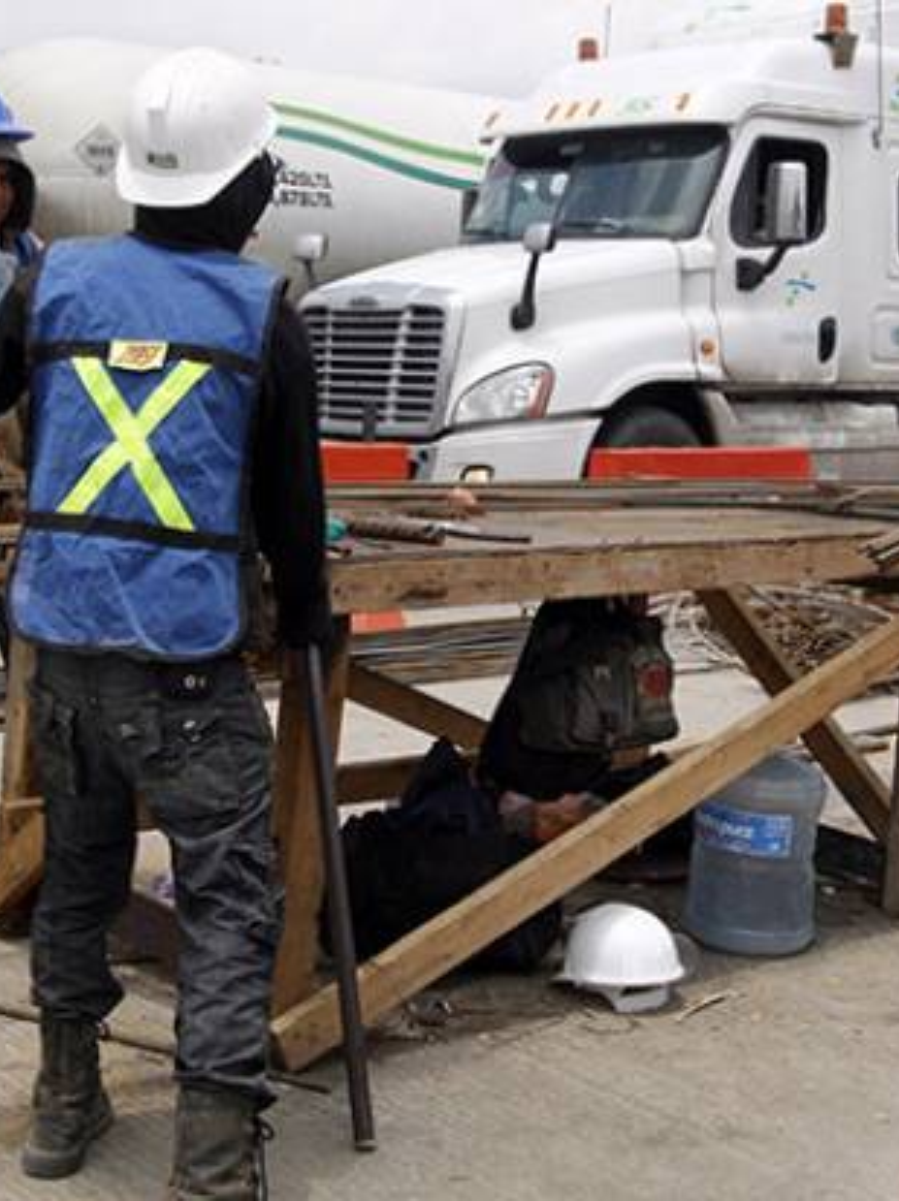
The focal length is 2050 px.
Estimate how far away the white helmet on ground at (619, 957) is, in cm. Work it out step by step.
Edge pixels: (571, 921), (684, 978)
Real size ~ 30.6 cm
Size in pixels = sqrt((684 - 571)**2 + (978 - 921)**2) = 127 px
Distance = focal length * real size / size in pixels = 2050 * 30.6 / 127 = 493.9 cm
